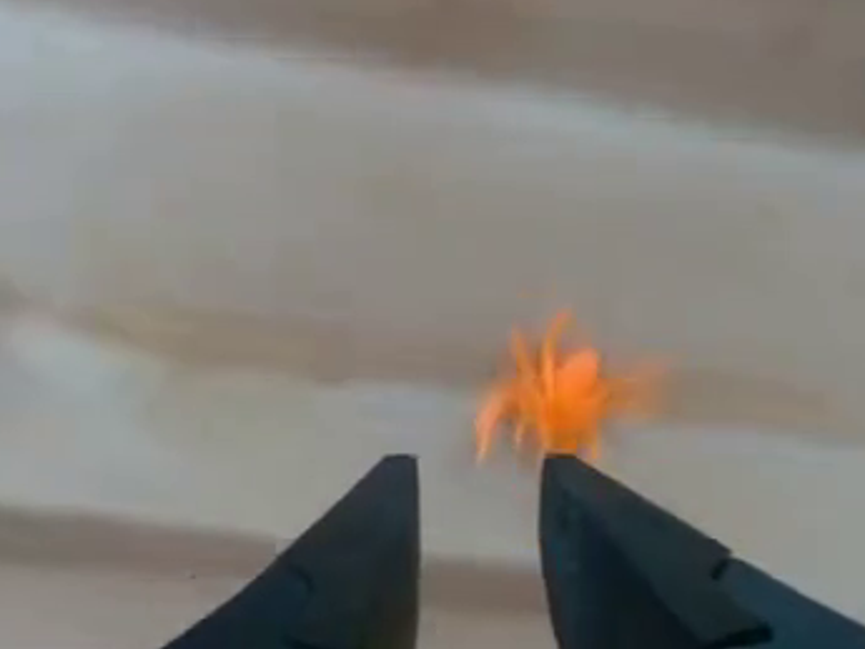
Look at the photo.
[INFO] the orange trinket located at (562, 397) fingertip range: 2 inches
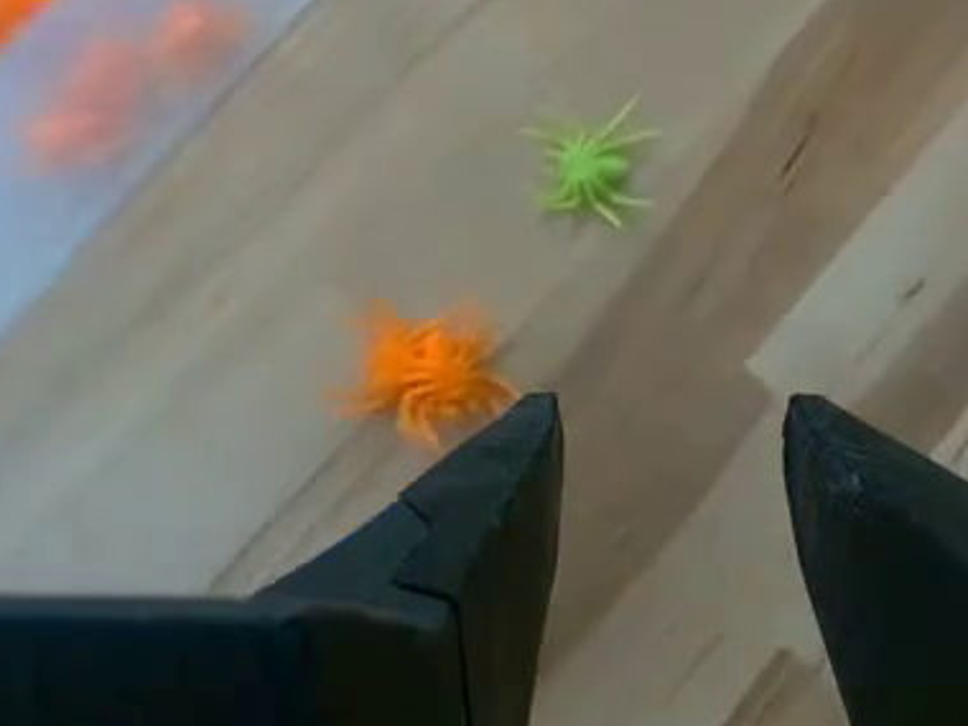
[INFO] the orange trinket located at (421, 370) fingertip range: 4 inches
